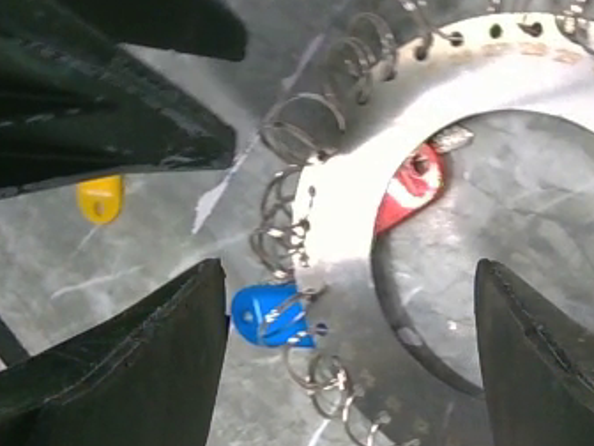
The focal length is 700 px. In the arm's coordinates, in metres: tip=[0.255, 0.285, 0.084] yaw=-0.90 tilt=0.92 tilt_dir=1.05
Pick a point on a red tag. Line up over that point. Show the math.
Red tag: pixel (419, 179)
Where the gripper would land: (458, 240)
Offset right in the picture ≈ -0.011 m
Offset up in the picture ≈ 0.019 m
Picture right, in the arm's axes = (cos(yaw), sin(yaw)) = (cos(-0.90), sin(-0.90)) = (0.622, -0.783)
Picture up, in the arm's axes = (-sin(yaw), cos(yaw)) = (0.783, 0.622)
Move = offset right × picture right + offset up × picture up = -0.011 × (0.622, -0.783) + 0.019 × (0.783, 0.622) = (0.008, 0.020) m
Target = tip + move = (0.255, 0.285) + (0.008, 0.020) = (0.263, 0.305) m
Distance to move = √(0.008² + 0.020²) = 0.022 m
Lined up before the move (within 0.02 m)? 0.022 ≥ 0.02, so no
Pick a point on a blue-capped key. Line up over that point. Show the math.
Blue-capped key: pixel (266, 312)
Where the gripper would land: (458, 240)
Offset right in the picture ≈ -0.067 m
Offset up in the picture ≈ -0.028 m
Picture right, in the arm's axes = (cos(yaw), sin(yaw)) = (cos(-0.90), sin(-0.90)) = (0.622, -0.783)
Picture up, in the arm's axes = (-sin(yaw), cos(yaw)) = (0.783, 0.622)
Move = offset right × picture right + offset up × picture up = -0.067 × (0.622, -0.783) + (-0.028) × (0.783, 0.622) = (-0.064, 0.035) m
Target = tip + move = (0.255, 0.285) + (-0.064, 0.035) = (0.191, 0.320) m
Distance to move = √((-0.064)² + 0.035²) = 0.073 m
Lined up before the move (within 0.02 m)? 0.073 ≥ 0.02, so no
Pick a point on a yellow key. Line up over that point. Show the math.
Yellow key: pixel (101, 193)
Where the gripper would land: (458, 240)
Offset right in the picture ≈ -0.144 m
Offset up in the picture ≈ 0.012 m
Picture right, in the arm's axes = (cos(yaw), sin(yaw)) = (cos(-0.90), sin(-0.90)) = (0.622, -0.783)
Picture up, in the arm's axes = (-sin(yaw), cos(yaw)) = (0.783, 0.622)
Move = offset right × picture right + offset up × picture up = -0.144 × (0.622, -0.783) + 0.012 × (0.783, 0.622) = (-0.080, 0.120) m
Target = tip + move = (0.255, 0.285) + (-0.080, 0.120) = (0.175, 0.405) m
Distance to move = √((-0.080)² + 0.120²) = 0.144 m
Lined up before the move (within 0.02 m)? 0.144 ≥ 0.02, so no
